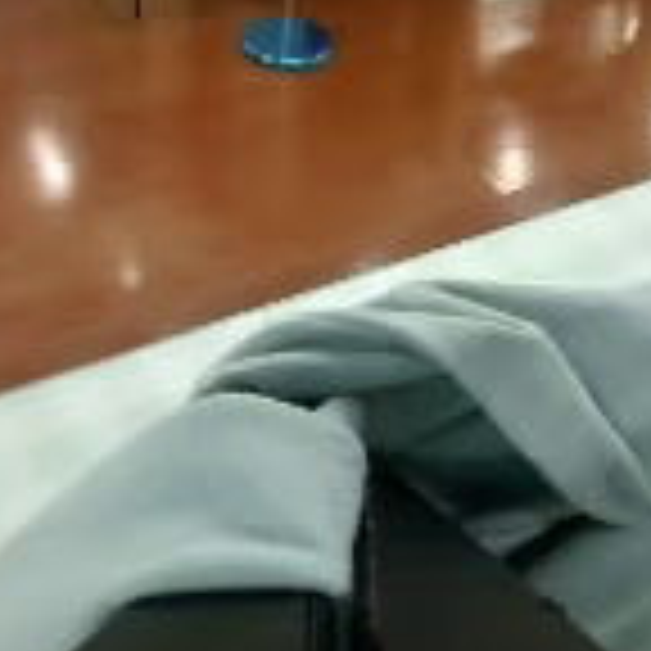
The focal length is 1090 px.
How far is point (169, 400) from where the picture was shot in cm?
82.8

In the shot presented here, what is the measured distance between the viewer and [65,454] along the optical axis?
788 millimetres

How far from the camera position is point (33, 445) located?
0.793m

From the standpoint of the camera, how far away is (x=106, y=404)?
82.3 centimetres
